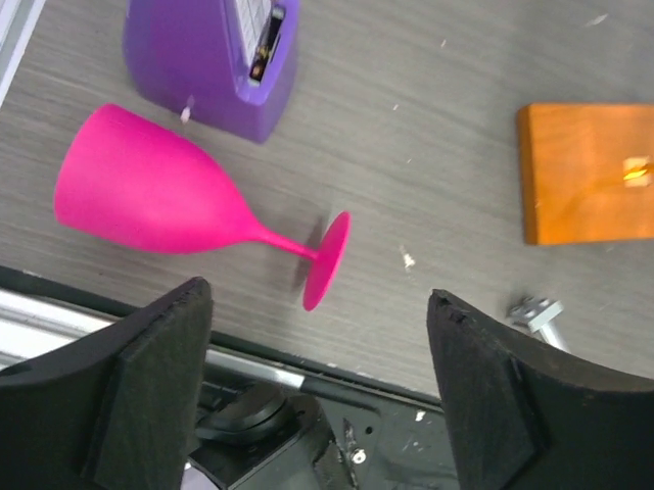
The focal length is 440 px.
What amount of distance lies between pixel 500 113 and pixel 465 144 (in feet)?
0.146

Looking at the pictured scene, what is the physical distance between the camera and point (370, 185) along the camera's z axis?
0.361 m

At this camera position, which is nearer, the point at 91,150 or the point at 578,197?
the point at 91,150

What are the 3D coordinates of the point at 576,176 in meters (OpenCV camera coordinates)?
(0.215, -0.059, 0.375)

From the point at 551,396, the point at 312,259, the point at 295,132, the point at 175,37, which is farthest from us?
the point at 295,132

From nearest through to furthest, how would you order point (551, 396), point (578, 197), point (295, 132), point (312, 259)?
1. point (551, 396)
2. point (312, 259)
3. point (295, 132)
4. point (578, 197)

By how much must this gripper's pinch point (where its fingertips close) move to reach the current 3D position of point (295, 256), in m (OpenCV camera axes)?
(-0.022, -0.010, 0.198)

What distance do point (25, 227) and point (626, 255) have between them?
0.503 m

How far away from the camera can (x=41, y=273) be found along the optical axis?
31.3 centimetres

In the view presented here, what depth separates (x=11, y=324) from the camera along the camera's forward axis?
1.003ft

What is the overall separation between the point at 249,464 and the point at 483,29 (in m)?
0.385

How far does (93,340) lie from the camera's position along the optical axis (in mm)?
94

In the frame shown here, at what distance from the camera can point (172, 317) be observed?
0.363 feet

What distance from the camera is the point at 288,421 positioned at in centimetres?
22.1

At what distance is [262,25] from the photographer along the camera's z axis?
26.5cm

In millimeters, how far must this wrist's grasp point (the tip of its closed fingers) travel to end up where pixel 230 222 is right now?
143

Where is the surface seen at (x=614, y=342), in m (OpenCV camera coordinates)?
(0.265, 0.090, 0.401)

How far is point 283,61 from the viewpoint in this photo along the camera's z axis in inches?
11.18

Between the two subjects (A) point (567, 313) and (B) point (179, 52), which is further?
(A) point (567, 313)

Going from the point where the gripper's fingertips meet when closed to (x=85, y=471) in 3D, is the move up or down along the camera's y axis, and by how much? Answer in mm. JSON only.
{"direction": "down", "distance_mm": 18}

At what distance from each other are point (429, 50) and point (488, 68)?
5.7 cm

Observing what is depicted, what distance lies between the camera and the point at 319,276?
305 millimetres

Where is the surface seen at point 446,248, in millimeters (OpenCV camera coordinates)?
(101, 3, 372)

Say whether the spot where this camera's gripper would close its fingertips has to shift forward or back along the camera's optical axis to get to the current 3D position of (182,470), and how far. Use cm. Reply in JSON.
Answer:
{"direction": "back", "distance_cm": 2.9}

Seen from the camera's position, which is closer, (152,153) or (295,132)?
(152,153)

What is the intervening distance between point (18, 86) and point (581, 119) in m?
0.445

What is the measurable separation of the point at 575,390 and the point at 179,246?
9.62 inches
